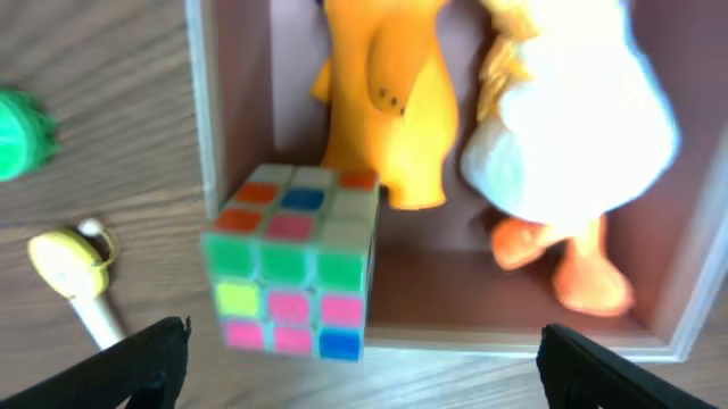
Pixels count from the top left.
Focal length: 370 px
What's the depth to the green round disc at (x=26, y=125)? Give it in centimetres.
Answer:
19.9 centimetres
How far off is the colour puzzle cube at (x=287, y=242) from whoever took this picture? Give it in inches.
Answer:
4.7 inches
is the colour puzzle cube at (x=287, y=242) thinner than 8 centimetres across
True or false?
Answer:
true
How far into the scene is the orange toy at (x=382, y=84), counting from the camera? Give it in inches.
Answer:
5.6 inches
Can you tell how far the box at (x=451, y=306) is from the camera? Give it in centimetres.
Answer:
18.7 centimetres
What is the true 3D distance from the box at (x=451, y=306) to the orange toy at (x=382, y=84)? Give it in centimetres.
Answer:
11.4 centimetres
